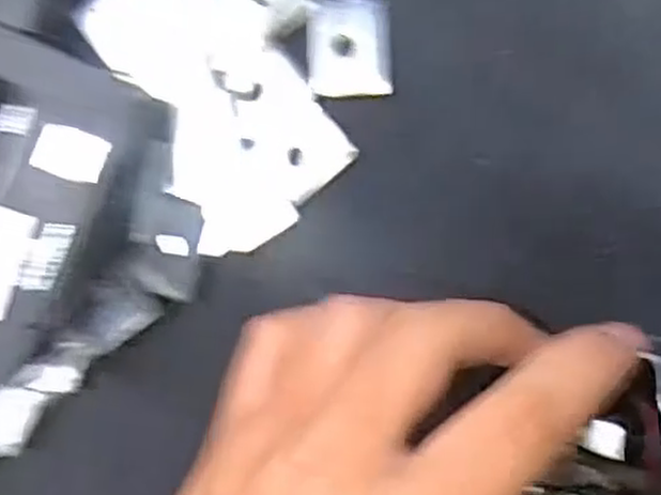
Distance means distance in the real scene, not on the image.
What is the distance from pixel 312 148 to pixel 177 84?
0.137 feet

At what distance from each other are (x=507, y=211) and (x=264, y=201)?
71 mm

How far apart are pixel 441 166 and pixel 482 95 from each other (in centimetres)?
2.4

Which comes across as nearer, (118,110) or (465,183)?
(118,110)

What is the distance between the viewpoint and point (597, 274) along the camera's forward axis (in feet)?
0.77

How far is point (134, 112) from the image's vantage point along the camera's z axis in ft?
0.69

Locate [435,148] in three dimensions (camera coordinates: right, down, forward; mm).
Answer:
(31, -29, 236)

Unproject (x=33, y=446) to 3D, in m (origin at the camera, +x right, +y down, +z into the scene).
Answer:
(-0.088, 0.059, 0.244)

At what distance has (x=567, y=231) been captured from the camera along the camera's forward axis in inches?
9.27

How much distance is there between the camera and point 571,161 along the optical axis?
235 mm

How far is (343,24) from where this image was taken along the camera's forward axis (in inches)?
9.00

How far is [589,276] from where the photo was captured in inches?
9.20

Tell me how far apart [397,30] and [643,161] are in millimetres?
81

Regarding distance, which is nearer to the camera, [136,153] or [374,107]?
[136,153]

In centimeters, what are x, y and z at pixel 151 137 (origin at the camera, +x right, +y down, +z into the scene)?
(-4.7, -2.9, 21.5)

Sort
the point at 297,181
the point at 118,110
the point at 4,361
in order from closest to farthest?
the point at 4,361
the point at 118,110
the point at 297,181

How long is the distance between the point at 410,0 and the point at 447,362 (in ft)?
0.34

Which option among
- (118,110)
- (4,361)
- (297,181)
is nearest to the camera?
(4,361)

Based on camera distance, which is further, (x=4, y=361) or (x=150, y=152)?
(x=150, y=152)

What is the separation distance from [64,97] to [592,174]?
147mm

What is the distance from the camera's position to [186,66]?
226 millimetres

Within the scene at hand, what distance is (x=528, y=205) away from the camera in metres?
0.24

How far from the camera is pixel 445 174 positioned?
23.6 centimetres
